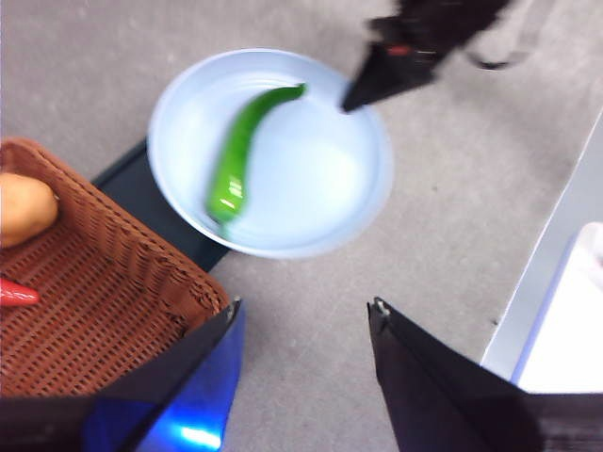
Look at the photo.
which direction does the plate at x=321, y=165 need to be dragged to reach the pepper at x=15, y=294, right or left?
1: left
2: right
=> 1
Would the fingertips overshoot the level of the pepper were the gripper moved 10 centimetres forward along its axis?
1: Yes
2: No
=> 2
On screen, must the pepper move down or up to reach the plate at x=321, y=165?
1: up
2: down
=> 1
